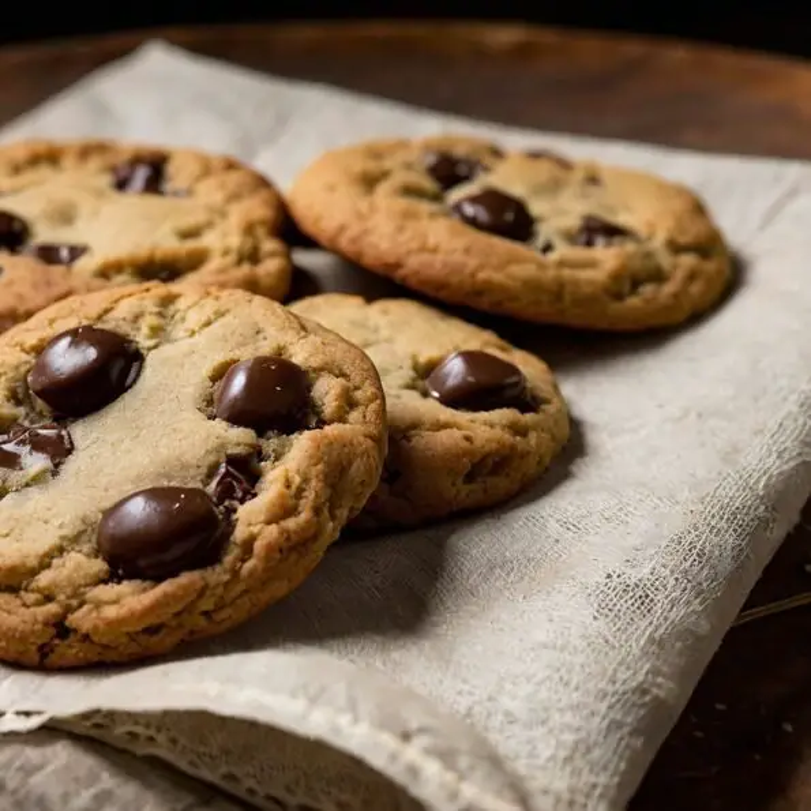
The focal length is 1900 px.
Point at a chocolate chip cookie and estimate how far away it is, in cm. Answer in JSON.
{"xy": [517, 231], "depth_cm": 35.3}
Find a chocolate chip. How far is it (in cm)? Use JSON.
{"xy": [160, 533], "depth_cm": 26.9}
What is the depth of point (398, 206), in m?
0.352
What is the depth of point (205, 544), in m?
0.271
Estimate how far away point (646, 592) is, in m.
0.279
